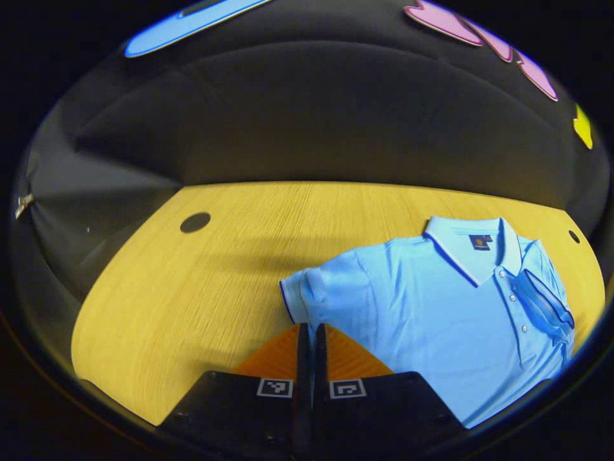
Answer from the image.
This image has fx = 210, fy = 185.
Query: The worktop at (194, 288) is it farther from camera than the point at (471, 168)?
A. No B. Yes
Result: A. No
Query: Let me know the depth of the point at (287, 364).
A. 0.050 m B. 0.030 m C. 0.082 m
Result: C. 0.082 m
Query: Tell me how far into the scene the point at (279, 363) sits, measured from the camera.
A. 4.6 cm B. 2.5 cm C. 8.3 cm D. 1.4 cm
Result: C. 8.3 cm
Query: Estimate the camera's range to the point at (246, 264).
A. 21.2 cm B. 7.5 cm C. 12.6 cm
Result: A. 21.2 cm
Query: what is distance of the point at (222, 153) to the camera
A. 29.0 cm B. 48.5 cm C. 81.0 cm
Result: A. 29.0 cm
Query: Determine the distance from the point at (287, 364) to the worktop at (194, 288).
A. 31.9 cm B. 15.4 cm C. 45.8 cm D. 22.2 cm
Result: B. 15.4 cm
